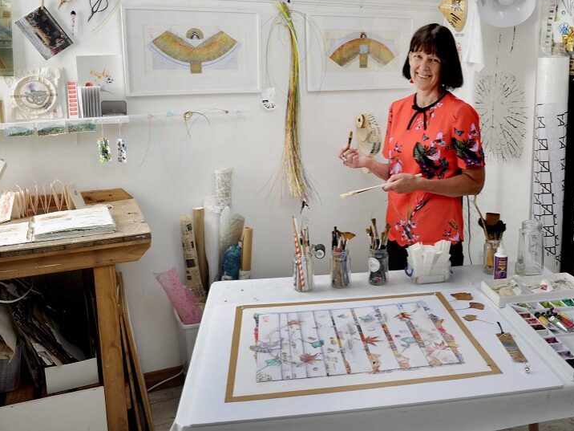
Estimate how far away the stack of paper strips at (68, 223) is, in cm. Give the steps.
Opposite edges: (31, 228), (113, 217)
Actual span ≈ 32.8 cm
Apparent span = √((113 - 31)² + (228 - 217)²) = 83 px
Focal length ≈ 560 px
Depth = focal length × actual span / apparent span = 560 × 32.8 / 83 = 221.3 cm
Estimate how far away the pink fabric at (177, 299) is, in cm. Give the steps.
Opposite edges: (166, 270), (197, 324)
Actual span ≈ 31.3 cm
Apparent span = √((197 - 166)² + (324 - 270)²) = 62 px
Depth = focal length × actual span / apparent span = 560 × 31.3 / 62 = 282.7 cm
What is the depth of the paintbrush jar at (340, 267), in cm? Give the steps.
Opposite edges: (340, 250), (340, 288)
Actual span ≈ 12.8 cm
Apparent span = 288 - 250 = 38 px
Depth = focal length × actual span / apparent span = 560 × 12.8 / 38 = 188.6 cm
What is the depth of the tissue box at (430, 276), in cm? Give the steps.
Opposite edges: (405, 273), (451, 275)
Actual span ≈ 16.2 cm
Apparent span = √((451 - 405)² + (275 - 273)²) = 46 px
Depth = focal length × actual span / apparent span = 560 × 16.2 / 46 = 197.2 cm
